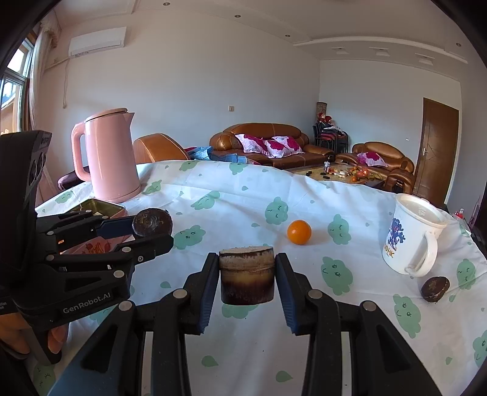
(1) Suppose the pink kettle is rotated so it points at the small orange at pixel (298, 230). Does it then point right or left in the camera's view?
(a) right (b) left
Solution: a
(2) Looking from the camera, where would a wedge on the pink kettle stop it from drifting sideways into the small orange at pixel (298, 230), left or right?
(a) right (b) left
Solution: a
